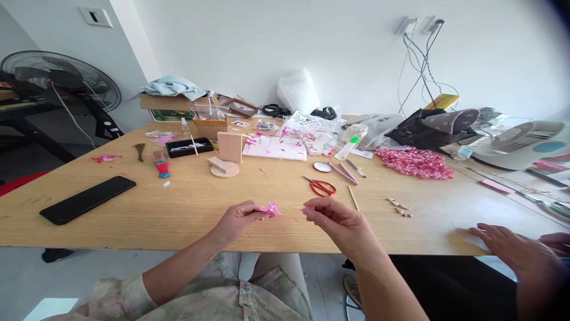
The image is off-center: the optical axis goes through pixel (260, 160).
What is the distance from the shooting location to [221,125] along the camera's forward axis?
24.14 inches

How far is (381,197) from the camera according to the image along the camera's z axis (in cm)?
44.4

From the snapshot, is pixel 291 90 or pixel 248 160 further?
pixel 291 90

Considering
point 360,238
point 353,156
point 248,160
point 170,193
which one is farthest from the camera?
point 353,156

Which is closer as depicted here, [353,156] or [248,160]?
[248,160]

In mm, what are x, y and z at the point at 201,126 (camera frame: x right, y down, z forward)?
(-255, -193, 603)

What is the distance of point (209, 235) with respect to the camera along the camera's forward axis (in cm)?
23.4

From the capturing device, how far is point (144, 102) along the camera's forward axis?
0.664 metres

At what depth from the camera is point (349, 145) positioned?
57.2cm

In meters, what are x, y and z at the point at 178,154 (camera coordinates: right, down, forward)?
(-0.311, -0.026, 0.528)

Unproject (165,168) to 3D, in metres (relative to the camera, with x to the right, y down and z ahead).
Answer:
(-0.318, 0.037, 0.465)

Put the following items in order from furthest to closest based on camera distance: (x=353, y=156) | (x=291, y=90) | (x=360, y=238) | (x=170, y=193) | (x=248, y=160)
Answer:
1. (x=291, y=90)
2. (x=353, y=156)
3. (x=248, y=160)
4. (x=170, y=193)
5. (x=360, y=238)

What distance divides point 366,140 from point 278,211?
75.1cm

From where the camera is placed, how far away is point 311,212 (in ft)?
0.679

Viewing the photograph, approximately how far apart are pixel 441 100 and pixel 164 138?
5.206 ft

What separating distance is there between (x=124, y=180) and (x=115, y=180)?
0.080 feet

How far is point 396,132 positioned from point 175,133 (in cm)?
119.7

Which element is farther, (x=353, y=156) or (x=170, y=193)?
(x=353, y=156)

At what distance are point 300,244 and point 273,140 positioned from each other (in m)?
0.511

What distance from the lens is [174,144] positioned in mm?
567

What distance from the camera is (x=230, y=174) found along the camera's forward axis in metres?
0.460

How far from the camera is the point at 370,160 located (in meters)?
0.631

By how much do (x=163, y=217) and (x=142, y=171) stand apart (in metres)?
0.240
